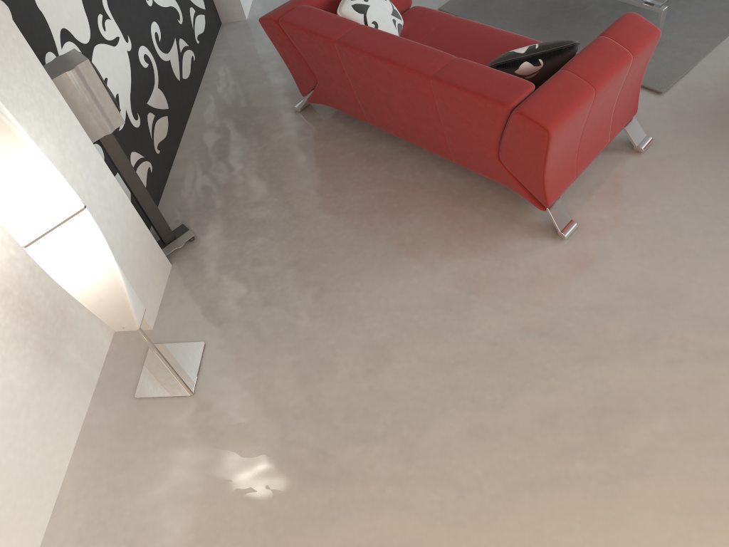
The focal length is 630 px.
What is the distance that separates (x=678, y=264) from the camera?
278cm

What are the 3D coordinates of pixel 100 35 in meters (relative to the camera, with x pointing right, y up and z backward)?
(-1.32, 1.19, -3.16)

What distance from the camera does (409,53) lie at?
2.85 metres

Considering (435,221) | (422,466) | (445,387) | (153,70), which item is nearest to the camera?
(422,466)

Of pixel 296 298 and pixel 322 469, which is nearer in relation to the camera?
pixel 322 469

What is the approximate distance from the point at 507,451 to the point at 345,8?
2318 millimetres

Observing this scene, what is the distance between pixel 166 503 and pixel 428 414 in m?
1.10

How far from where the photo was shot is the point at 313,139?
3760 mm

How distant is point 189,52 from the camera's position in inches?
166

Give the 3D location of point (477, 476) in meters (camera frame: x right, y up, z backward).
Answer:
(0.42, -0.76, -2.36)

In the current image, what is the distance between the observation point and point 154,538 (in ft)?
7.95

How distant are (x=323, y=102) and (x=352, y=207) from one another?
2.44ft

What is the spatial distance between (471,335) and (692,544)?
1094mm

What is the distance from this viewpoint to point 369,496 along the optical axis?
2381 mm

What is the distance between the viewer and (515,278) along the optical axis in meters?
2.89

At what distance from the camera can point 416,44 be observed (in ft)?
9.50

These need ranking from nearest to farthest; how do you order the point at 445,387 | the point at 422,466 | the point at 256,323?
the point at 422,466 < the point at 445,387 < the point at 256,323

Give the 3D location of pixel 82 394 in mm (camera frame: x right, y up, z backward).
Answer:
(-1257, -538, -2812)

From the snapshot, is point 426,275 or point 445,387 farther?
point 426,275

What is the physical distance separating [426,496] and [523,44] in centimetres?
233

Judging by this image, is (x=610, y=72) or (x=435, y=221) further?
(x=435, y=221)

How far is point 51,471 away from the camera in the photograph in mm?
2578

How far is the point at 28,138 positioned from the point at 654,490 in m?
2.34
